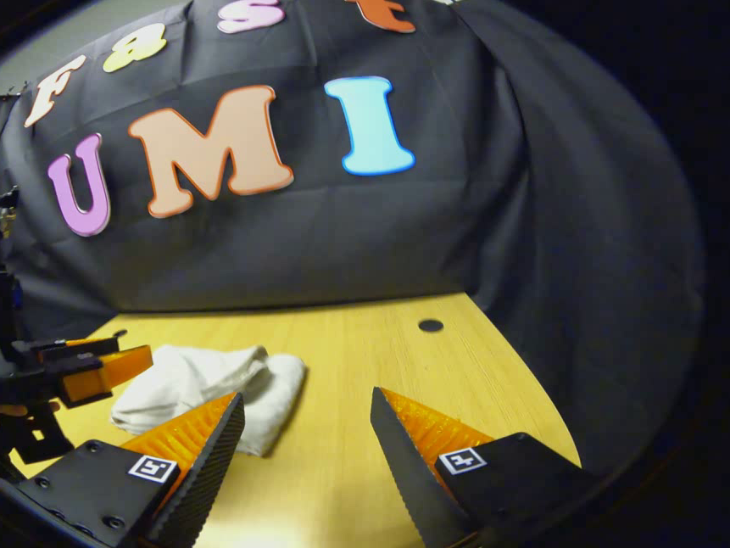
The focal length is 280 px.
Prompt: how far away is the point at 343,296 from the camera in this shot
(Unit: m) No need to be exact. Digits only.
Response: 0.66

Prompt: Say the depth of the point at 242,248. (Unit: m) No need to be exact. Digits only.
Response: 0.56

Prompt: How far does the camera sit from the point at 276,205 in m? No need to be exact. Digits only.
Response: 0.54

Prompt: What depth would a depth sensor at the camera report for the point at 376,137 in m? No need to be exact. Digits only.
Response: 0.50

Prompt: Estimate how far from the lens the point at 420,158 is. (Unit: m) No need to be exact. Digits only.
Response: 0.54

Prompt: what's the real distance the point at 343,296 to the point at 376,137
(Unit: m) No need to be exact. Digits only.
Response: 0.42

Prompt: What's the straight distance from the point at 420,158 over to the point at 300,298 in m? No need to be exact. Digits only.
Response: 0.47

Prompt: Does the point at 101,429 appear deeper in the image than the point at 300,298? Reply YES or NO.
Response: NO

